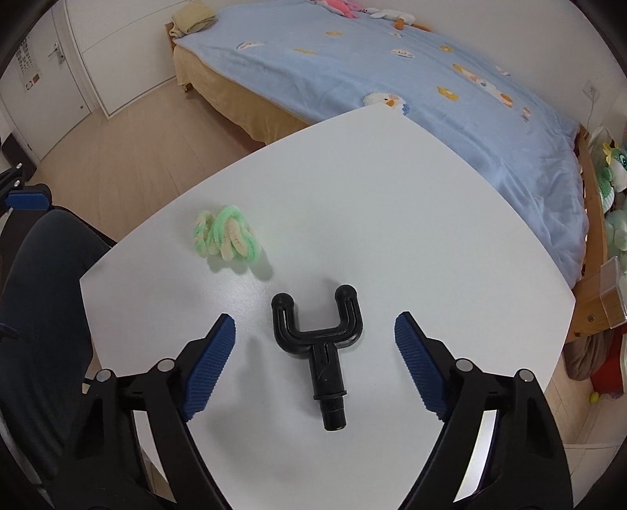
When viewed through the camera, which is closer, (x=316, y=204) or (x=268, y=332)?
(x=268, y=332)

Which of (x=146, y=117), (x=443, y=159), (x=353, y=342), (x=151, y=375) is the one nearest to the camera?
(x=151, y=375)

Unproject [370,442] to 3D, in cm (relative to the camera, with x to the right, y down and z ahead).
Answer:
(3.4, 11.2, 10.9)

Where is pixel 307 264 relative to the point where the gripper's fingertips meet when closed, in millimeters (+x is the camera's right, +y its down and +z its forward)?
(-5, -30, 28)

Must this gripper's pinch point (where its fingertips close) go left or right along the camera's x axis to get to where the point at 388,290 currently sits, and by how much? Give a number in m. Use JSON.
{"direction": "right", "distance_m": 0.048}

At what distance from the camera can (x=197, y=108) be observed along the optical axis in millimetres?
1062

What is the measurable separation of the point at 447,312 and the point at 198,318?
0.166m

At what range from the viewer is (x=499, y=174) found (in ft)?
0.835

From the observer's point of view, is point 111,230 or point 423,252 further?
point 111,230

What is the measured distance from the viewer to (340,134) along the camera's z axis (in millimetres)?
216

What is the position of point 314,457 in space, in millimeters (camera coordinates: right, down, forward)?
(1, 119, 105)

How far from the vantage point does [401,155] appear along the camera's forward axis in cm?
20.6

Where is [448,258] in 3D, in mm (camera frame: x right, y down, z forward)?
(101, 3, 161)

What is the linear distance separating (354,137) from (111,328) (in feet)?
0.897

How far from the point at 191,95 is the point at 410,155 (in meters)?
1.584

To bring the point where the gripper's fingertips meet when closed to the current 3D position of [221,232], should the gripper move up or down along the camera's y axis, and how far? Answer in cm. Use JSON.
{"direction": "up", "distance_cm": 5.0}

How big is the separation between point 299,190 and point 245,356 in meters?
0.125

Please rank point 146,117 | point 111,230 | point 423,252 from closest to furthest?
point 423,252, point 111,230, point 146,117

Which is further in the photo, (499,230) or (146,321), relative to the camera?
(499,230)

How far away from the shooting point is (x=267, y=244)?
0.533 ft

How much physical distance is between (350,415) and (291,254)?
0.358ft

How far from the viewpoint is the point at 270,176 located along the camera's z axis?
0.622 ft

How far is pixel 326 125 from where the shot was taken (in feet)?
0.729

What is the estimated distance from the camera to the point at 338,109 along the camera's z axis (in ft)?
1.188

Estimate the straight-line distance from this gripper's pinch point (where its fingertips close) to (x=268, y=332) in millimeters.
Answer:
31

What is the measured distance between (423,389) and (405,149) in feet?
0.695

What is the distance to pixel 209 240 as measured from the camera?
136 millimetres
